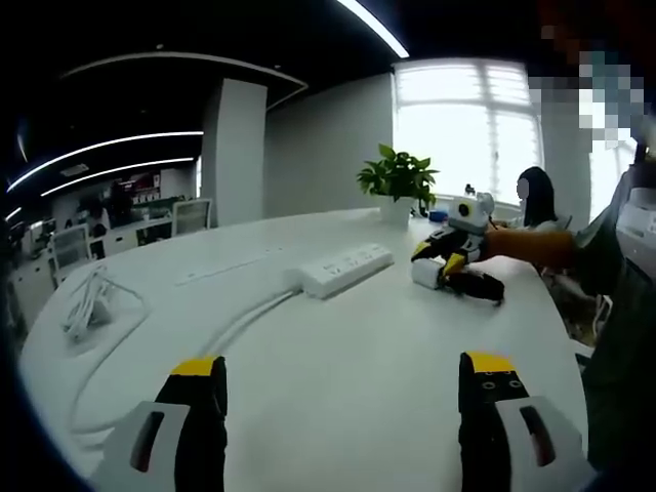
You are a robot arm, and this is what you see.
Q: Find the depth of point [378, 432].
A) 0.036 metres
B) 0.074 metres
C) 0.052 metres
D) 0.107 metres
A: D)
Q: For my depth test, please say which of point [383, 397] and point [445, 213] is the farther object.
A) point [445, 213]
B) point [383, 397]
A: A)
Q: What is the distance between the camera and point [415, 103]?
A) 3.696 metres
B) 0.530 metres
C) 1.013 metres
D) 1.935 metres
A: D)
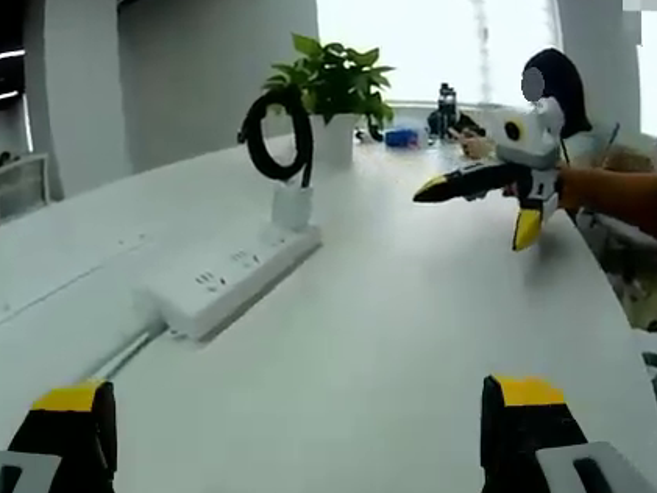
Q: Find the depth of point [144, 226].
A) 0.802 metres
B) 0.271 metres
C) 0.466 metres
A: C)
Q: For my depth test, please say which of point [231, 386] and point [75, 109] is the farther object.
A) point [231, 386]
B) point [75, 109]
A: B)
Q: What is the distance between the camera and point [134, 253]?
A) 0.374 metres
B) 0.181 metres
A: A)
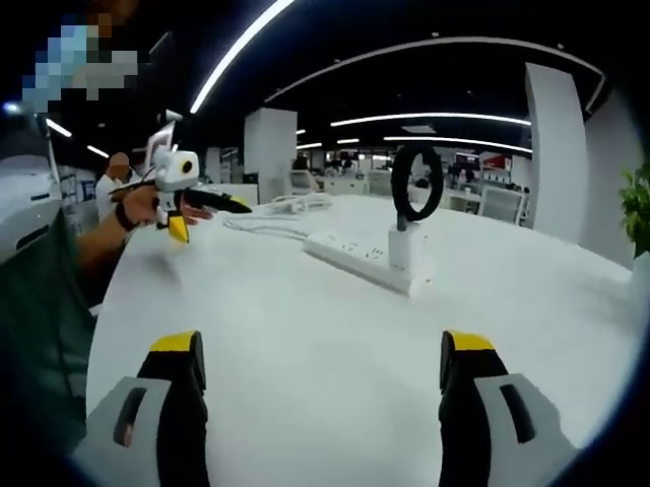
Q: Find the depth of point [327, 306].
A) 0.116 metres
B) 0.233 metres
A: B)
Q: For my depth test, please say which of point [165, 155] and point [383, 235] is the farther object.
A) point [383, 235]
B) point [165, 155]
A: A)
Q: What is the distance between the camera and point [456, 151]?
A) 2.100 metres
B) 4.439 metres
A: B)
